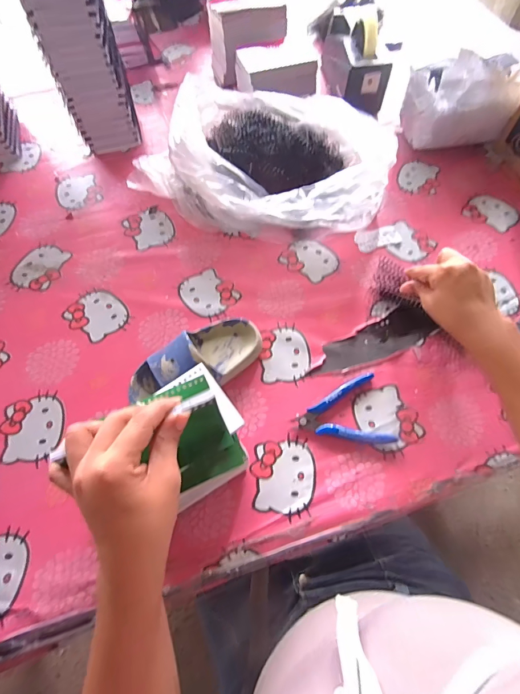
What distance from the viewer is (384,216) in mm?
599

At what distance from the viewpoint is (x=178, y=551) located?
37.6 cm

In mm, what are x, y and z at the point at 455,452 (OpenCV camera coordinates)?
(232, 124, 429)

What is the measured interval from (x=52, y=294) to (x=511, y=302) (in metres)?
0.661

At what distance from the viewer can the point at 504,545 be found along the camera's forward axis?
1116 mm

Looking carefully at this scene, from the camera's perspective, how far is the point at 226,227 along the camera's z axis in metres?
0.569

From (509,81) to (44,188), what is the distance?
79.6 centimetres

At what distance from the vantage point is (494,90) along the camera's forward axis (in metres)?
0.586

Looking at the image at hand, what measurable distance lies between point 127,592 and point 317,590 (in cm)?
27.9

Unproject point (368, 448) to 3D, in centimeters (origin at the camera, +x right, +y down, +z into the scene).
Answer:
(12.7, 12.0, 42.7)

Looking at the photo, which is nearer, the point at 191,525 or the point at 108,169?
the point at 191,525

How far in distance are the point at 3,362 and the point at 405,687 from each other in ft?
1.739

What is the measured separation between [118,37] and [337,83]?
1.428 ft

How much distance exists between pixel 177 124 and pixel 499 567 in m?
1.442

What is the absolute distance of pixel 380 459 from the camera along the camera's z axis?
421mm

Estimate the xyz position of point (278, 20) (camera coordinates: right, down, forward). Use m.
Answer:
(0.035, -0.621, 0.690)

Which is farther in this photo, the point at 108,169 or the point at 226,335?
the point at 108,169

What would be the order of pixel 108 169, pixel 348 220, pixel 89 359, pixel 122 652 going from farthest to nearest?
1. pixel 108 169
2. pixel 348 220
3. pixel 89 359
4. pixel 122 652

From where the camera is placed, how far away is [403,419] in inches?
17.42

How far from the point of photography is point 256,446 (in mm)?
429

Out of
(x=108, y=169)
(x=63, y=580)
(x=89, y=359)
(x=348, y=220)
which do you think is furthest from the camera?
(x=108, y=169)

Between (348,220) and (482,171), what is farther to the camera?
(482,171)

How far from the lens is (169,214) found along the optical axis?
59.1 centimetres
